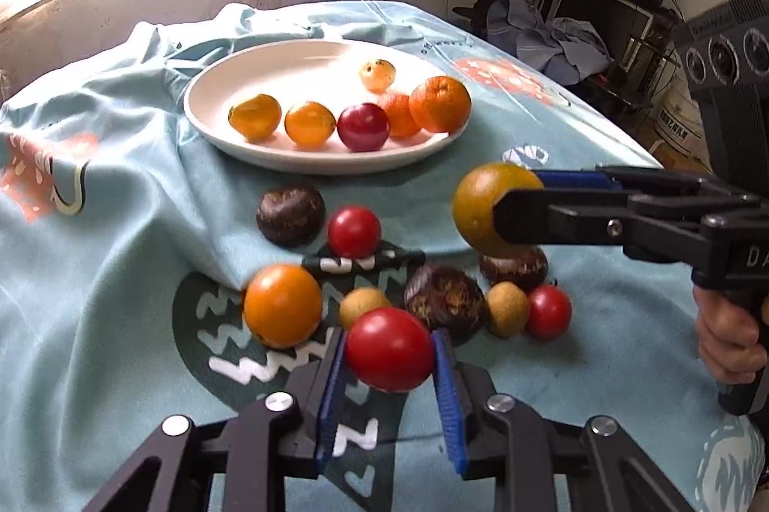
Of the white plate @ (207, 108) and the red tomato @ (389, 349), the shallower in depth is the red tomato.
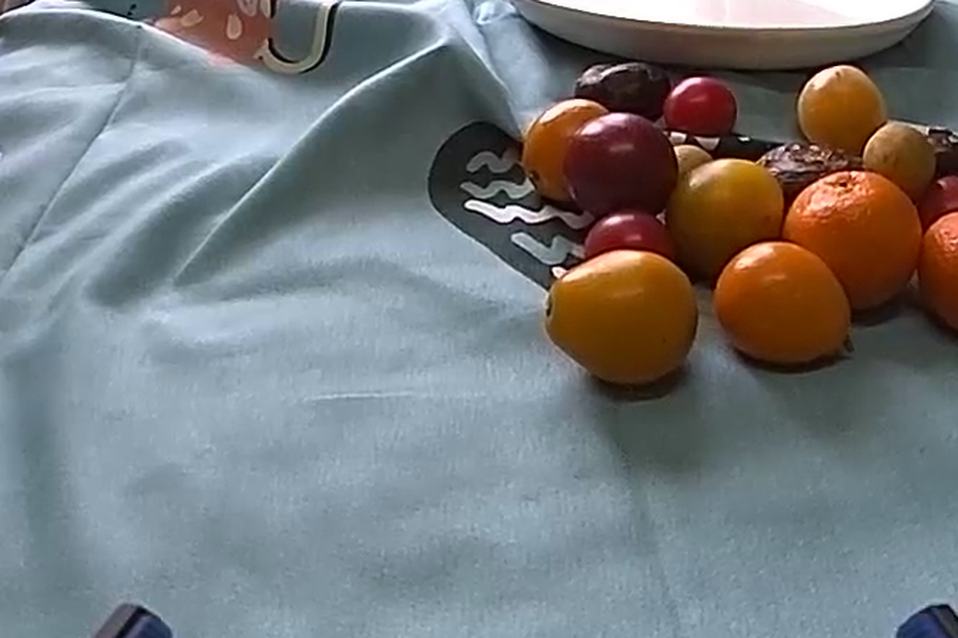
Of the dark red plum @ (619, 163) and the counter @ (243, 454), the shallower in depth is the counter.
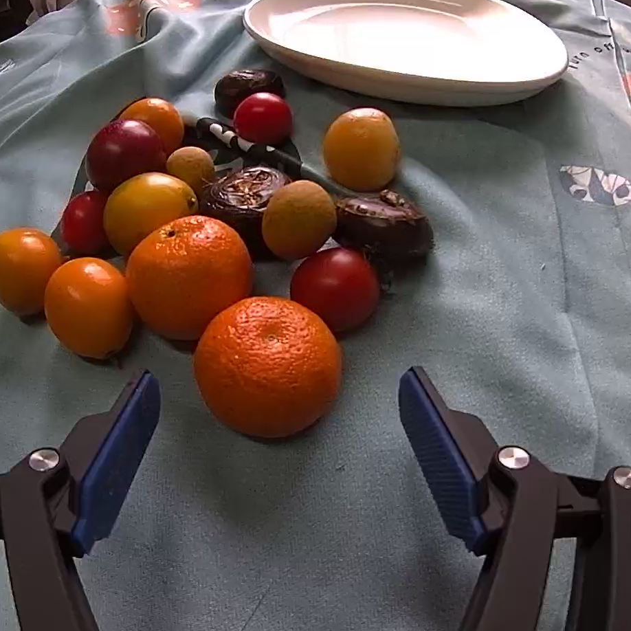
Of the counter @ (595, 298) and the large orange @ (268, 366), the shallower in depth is the large orange.
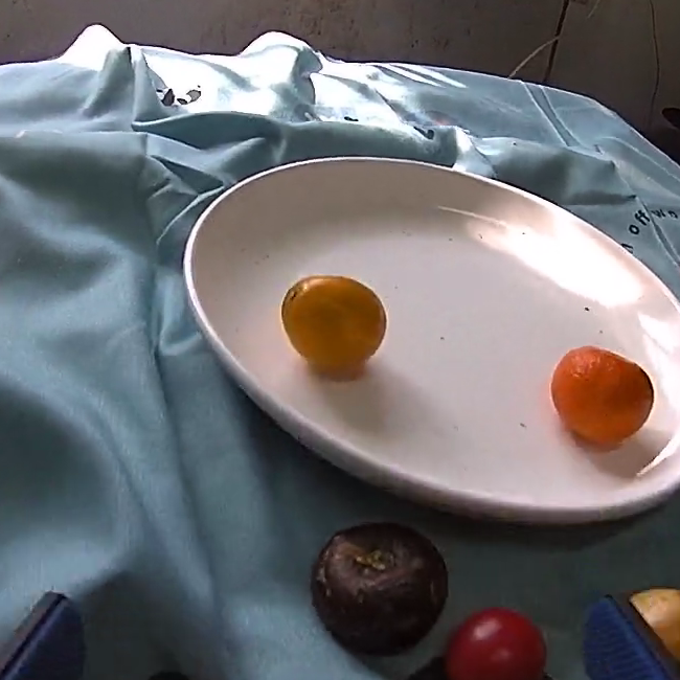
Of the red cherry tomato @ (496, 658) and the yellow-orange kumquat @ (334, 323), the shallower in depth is the red cherry tomato.
